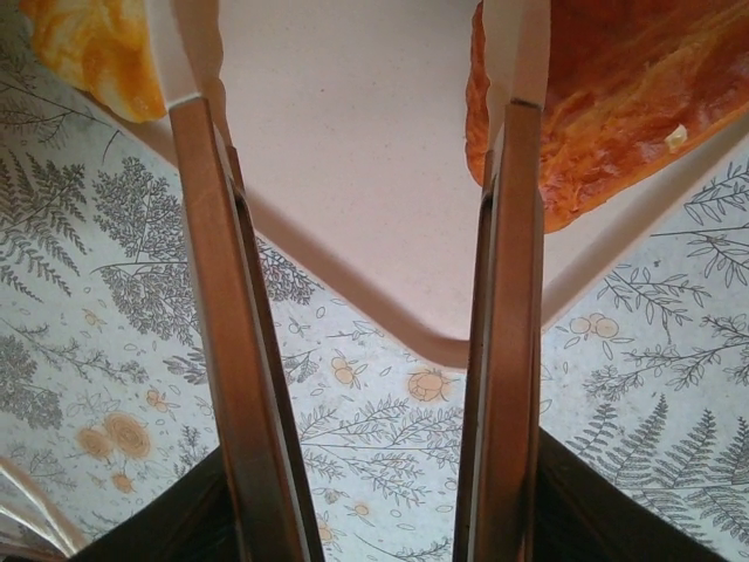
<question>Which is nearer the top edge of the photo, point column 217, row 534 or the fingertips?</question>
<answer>The fingertips are closer to the top edge than point column 217, row 534.</answer>
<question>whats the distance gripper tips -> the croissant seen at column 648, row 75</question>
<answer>Close to 118 millimeters.</answer>
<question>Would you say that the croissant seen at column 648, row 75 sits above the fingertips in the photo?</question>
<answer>Yes.</answer>
